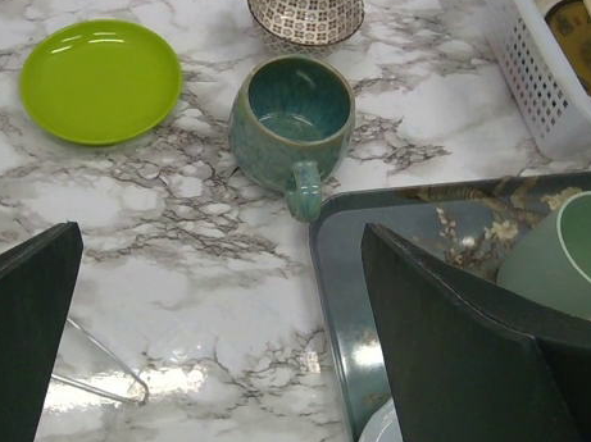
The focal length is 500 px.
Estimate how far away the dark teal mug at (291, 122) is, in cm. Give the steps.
Actual size: about 11.4 cm
Opposite edges: (264, 185), (318, 62)
Size in the image = sqrt((318 - 264)^2 + (185 - 62)^2) = 134 px
Distance from the camera = focal length * actual size / size in the image = 500 * 11.4 / 134 = 42.5 cm
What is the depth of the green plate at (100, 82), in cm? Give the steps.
Actual size: about 14.9 cm
Opposite edges: (21, 81), (181, 81)
Size in the image = 181 - 21 = 160 px
Distance from the camera = focal length * actual size / size in the image = 500 * 14.9 / 160 = 46.6 cm
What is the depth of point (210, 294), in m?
0.403
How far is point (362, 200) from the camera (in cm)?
44.5
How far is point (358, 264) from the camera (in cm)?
42.2
